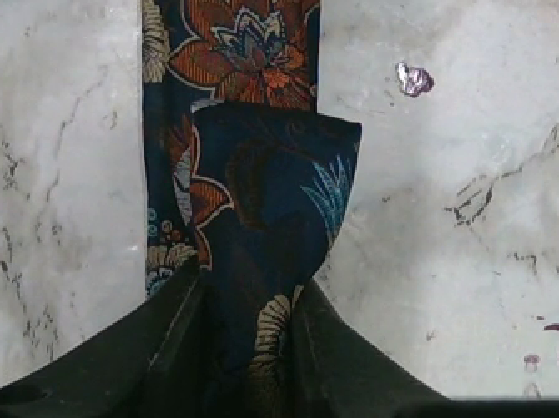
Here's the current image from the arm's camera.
Measured at the fingertips, my distance to the fabric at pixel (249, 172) is 3.8 cm.
